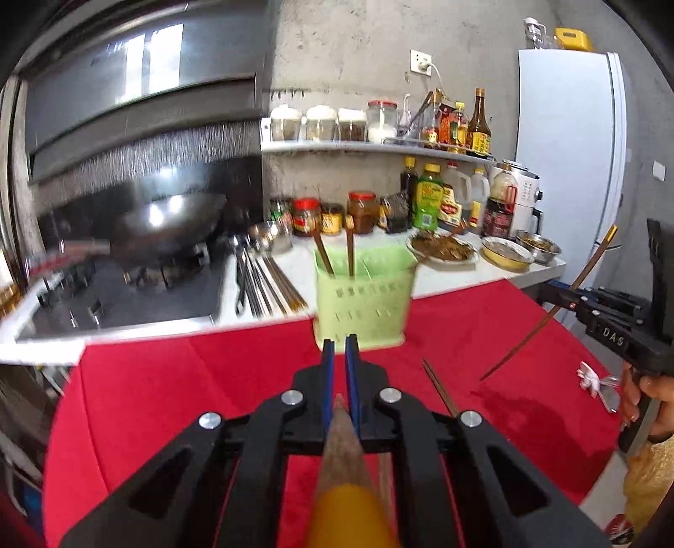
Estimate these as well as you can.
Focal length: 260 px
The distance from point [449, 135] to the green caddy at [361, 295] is 717 mm.
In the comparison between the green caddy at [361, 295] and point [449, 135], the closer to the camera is the green caddy at [361, 295].
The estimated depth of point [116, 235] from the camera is 486 mm.
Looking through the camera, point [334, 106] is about 654 mm away.
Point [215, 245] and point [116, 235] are 304 mm apart.
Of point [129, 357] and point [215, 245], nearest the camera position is point [129, 357].
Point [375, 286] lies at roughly 339 mm from the camera.
